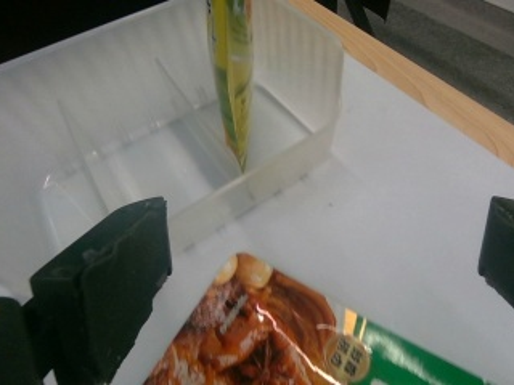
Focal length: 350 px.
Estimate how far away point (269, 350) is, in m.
0.194
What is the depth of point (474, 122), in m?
0.323
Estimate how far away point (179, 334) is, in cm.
20.7
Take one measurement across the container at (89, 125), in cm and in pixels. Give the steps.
Actual size ≈ 16.6 cm
Edge pixels: (99, 27), (183, 250)
Apparent size = √((183 - 99)² + (250 - 27)²) = 238 px
